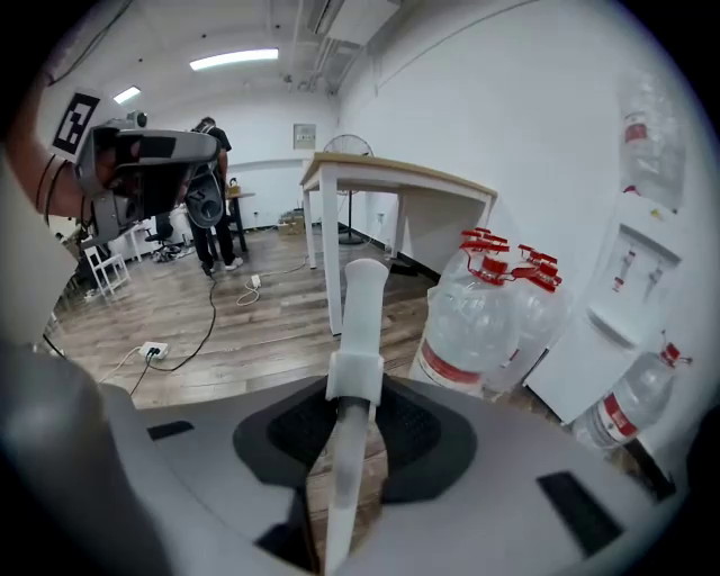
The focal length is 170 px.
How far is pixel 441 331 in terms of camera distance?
1.311 ft

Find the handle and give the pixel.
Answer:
[362,304]

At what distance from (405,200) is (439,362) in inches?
60.66

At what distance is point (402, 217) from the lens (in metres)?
1.586

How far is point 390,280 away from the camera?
1.357 meters

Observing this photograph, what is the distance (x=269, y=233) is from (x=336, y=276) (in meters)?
3.104

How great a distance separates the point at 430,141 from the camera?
1.039 meters

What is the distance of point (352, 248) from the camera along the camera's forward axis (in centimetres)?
214.7

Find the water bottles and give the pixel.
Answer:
[485, 315]

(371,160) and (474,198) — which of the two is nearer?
(371,160)

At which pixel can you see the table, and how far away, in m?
(395,180), 0.557 m

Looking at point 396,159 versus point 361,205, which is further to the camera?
point 361,205

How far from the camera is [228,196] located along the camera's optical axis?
143.4 cm

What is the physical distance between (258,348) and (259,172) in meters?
3.701

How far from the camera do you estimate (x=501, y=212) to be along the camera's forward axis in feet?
2.427

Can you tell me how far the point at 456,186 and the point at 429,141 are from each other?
84.6cm

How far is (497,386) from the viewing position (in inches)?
19.75

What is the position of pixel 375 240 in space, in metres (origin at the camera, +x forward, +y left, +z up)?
(2.239, -0.247, 0.688)

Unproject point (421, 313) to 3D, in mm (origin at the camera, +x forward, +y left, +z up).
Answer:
(983, -388, -136)

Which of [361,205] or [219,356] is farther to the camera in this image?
[361,205]
